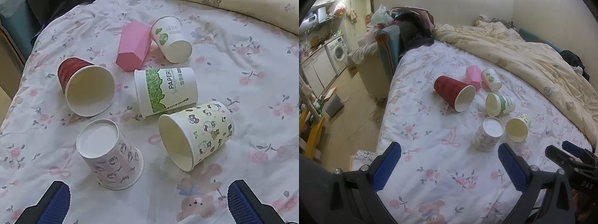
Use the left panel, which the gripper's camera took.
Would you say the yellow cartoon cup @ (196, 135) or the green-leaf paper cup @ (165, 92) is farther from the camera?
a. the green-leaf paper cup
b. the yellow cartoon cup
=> a.
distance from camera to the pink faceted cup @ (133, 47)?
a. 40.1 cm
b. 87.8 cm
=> a.
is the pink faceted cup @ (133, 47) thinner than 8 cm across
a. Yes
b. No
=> a.
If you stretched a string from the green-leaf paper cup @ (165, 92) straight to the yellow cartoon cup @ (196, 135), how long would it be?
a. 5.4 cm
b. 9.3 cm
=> b.
